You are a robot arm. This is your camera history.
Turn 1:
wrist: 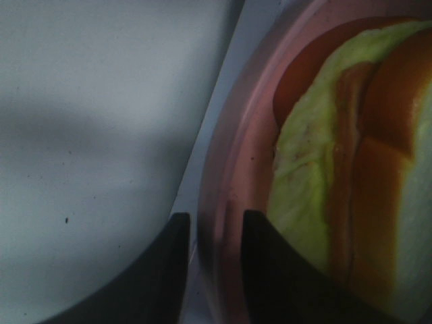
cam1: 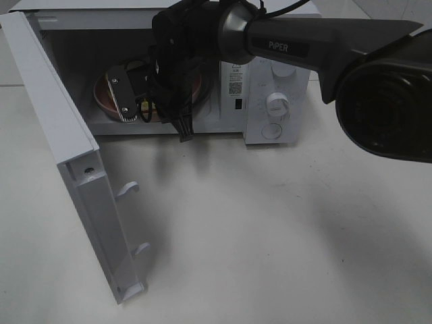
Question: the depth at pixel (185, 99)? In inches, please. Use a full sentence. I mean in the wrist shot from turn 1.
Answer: Pixel (185, 99) is at a depth of 7.5 inches.

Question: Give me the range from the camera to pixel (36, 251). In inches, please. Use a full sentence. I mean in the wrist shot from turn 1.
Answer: Seen from the camera, pixel (36, 251) lies at a depth of 6.6 inches.

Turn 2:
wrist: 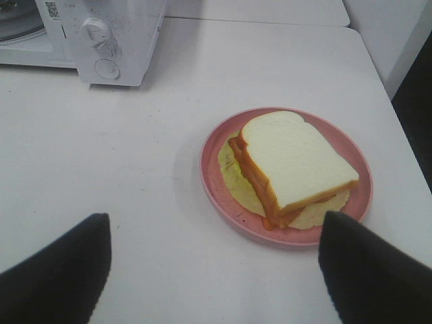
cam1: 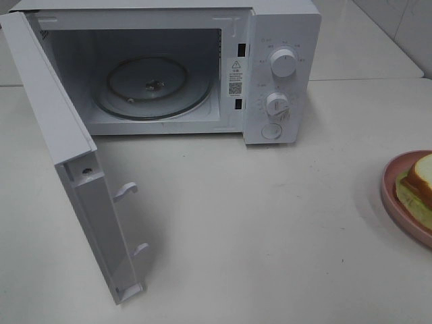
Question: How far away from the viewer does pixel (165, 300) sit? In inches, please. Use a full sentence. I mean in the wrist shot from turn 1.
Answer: Seen from the camera, pixel (165, 300) lies at a depth of 2.8 inches.

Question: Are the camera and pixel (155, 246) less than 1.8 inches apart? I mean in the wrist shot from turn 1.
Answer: Nope.

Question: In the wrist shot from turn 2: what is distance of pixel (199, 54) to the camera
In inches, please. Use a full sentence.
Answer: The depth of pixel (199, 54) is 24.2 inches.

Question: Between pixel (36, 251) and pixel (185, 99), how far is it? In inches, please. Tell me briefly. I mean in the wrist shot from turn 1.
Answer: Straight-line distance, pixel (185, 99) to pixel (36, 251): 4.3 inches.

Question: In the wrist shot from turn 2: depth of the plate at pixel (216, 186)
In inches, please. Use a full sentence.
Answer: Seen from the camera, the plate at pixel (216, 186) lies at a depth of 16.1 inches.

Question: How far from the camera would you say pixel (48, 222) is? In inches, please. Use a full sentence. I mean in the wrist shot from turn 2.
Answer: Measured from the camera, pixel (48, 222) is 15.2 inches away.

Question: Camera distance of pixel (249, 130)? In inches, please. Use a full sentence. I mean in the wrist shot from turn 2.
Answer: The depth at pixel (249, 130) is 16.4 inches.

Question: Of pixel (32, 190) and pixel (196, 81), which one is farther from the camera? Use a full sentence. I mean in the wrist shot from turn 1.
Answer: Looking at pixel (196, 81) and pixel (32, 190), the one further back is pixel (196, 81).

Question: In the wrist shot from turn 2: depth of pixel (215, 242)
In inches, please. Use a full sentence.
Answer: Along the camera's viewing axis, pixel (215, 242) is 14.7 inches out.

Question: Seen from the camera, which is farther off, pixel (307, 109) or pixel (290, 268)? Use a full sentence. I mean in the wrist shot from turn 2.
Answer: Out of pixel (307, 109) and pixel (290, 268), the one further from the camera is pixel (307, 109).

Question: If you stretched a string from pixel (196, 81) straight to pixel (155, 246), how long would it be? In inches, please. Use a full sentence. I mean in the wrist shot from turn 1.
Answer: From pixel (196, 81) to pixel (155, 246) it is 4.7 inches.

